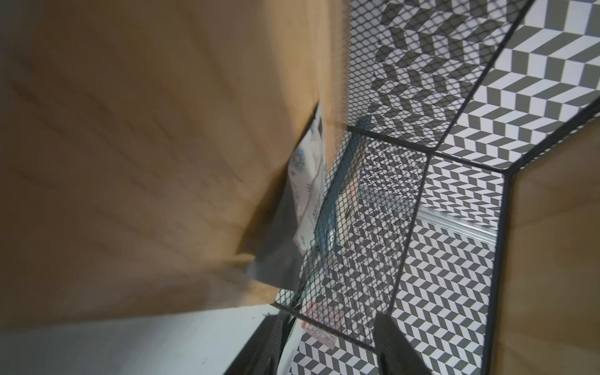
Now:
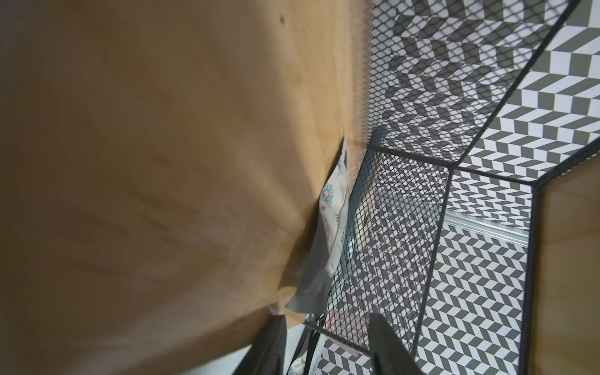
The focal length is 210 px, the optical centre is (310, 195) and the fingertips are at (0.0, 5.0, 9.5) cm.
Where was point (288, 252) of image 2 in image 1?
[250, 213]
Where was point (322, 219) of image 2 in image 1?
[291, 184]
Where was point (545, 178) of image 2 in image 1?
[516, 165]
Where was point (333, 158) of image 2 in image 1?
[306, 122]
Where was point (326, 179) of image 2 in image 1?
[297, 142]
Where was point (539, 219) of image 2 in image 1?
[509, 205]
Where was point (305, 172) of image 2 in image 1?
[269, 120]
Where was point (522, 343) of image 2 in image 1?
[488, 335]
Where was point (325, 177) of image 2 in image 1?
[296, 140]
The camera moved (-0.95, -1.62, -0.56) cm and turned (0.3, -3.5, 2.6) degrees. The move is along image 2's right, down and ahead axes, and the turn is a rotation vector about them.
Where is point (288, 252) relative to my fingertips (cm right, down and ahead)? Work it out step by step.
Match in image 1: (250, 213)
Lens distortion: small, but non-square pixels can throw off triangulation
Depth by eye ~ 9.9 cm
Right of the camera ~ -1.0 cm
Down from the camera ~ 2.5 cm
From the fingertips = (right, down, depth) - fingertips = (-1.0, 2.5, 9.9) - (0.0, 5.0, 9.5) = (-1.0, -2.5, 0.4) cm
Between the fingers? no
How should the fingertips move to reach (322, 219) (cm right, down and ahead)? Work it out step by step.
Match in image 1: (291, 184)
Lens distortion: small
Without the rotation = (291, 184) rotated by (-0.3, 3.5, -2.6) degrees = (303, 186)
Shift in y = 186 - 219 = -33 px
Pixels from centre = 186 - 195 = -9 px
Depth = (focal length * move down - pixels from centre * move ahead) / shift = (210 * (-1.62) - (-9) * (-0.56)) / (-33) = (-340.2 - 5.04) / (-33) = -345.24 / (-33) = 10.5 cm
Right of the camera = (x - centre x) * depth / focal length = (322 - 310) * 10.5 / 210 = 0.6 cm
Down from the camera = (y - centre y) * depth / focal length = (219 - 195) * 10.5 / 210 = 1.2 cm
From the fingertips = (right, down, depth) - fingertips = (0.6, 1.2, 10.5) - (0.0, 5.0, 9.5) = (0.6, -3.8, 1.0) cm
Between the fingers? no
